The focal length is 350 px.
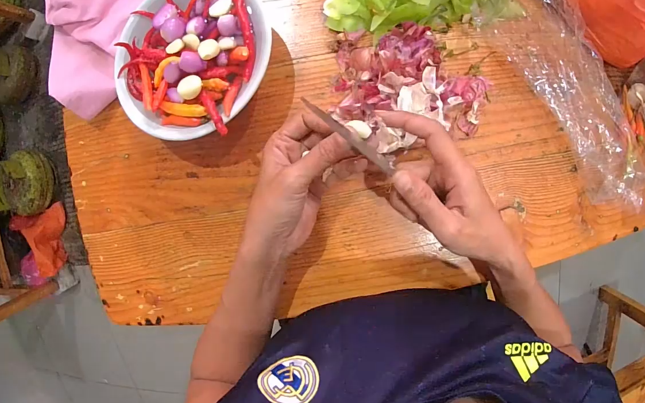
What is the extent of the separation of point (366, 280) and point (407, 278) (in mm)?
43

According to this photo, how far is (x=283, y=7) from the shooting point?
1.030 ft

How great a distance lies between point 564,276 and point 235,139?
4.343 feet

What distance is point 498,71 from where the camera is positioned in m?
0.31

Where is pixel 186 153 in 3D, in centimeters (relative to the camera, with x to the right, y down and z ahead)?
(-14.2, -4.7, 34.7)

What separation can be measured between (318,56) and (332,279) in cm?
22.2

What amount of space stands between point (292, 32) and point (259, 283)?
0.24 meters

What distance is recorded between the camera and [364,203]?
34.3cm

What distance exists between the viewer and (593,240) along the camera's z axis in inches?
13.00

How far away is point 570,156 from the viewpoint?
1.052 ft

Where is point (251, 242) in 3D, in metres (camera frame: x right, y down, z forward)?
(-0.056, 0.032, 0.271)

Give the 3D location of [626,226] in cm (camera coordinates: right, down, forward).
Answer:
(38.1, 4.1, 32.3)

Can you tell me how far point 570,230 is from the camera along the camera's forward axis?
13.08 inches

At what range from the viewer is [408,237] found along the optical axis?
1.132 ft

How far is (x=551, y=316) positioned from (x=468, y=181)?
192 millimetres

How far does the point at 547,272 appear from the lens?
1076mm

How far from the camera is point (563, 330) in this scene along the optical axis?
297mm

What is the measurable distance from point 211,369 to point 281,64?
1.035 feet
